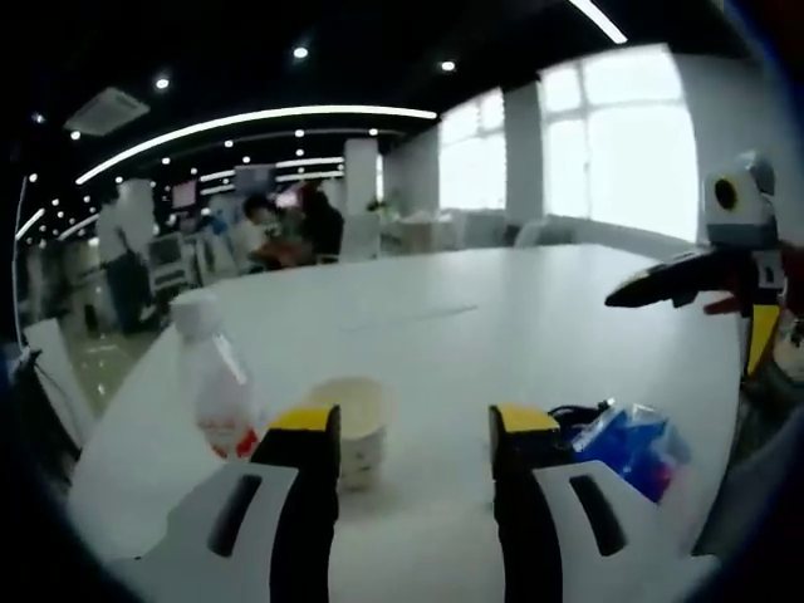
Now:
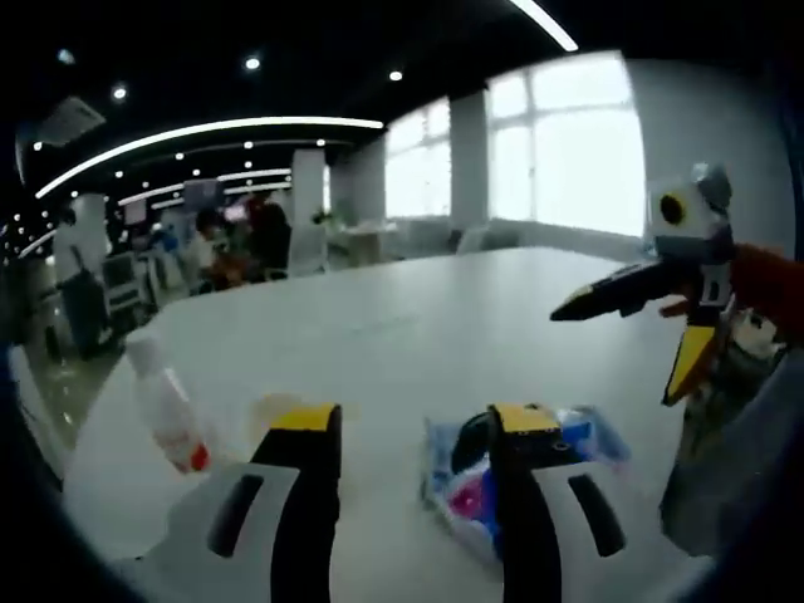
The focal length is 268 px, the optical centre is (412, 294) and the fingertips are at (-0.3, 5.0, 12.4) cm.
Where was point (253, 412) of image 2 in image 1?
[309, 396]
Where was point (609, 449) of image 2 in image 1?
[673, 449]
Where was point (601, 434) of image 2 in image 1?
[670, 434]
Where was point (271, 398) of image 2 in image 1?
[332, 382]
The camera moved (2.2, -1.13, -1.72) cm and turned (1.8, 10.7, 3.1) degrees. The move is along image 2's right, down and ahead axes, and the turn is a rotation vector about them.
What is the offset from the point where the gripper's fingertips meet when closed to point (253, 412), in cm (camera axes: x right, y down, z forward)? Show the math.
Same point in image 1: (309, 396)
Lens distortion: too large to triangulate
Depth ≈ 18.9 cm
Right of the camera ≈ -14.2 cm
Down from the camera ≈ 10.4 cm
Offset = (right, down, depth) - fingertips = (-14.2, 10.4, 18.9) - (-0.3, 5.0, 12.4) = (-13.9, 5.4, 6.5) cm
If I closed now, would that point be between the fingertips? no
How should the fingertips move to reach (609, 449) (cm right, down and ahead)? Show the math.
Same point in image 1: (673, 449)
Lens distortion: too large to triangulate
Depth ≈ 18.3 cm
Right of the camera ≈ 20.3 cm
Down from the camera ≈ 15.9 cm
Offset = (right, down, depth) - fingertips = (20.3, 15.9, 18.3) - (-0.3, 5.0, 12.4) = (20.6, 10.9, 5.9) cm
If I closed now, would that point be between the fingertips? no
